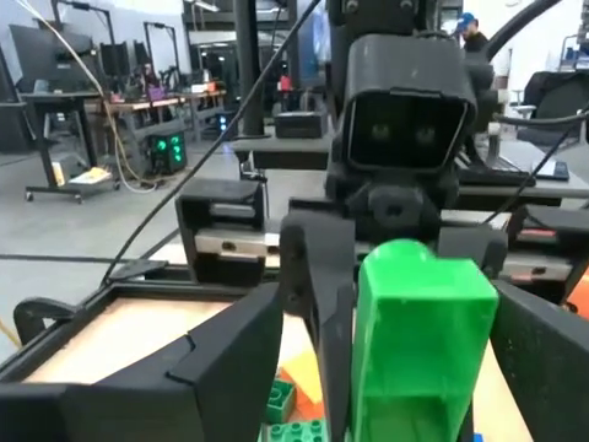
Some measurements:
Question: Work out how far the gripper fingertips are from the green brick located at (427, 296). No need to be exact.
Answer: 1 in from the fingertips.

